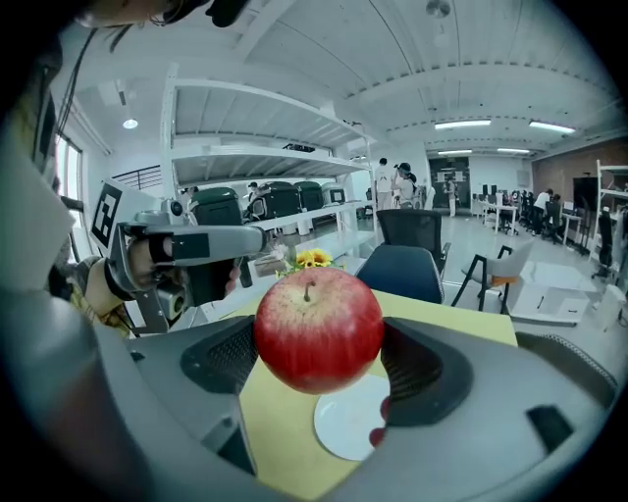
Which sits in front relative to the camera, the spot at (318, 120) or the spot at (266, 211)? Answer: The spot at (266, 211).
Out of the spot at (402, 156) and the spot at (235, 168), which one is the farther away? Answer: The spot at (402, 156).
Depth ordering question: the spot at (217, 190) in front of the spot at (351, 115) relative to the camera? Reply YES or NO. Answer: YES.
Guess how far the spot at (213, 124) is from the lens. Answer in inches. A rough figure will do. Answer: 32 inches.
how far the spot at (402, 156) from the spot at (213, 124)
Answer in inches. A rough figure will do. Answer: 219 inches.
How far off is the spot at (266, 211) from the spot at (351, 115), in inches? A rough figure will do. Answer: 115 inches.
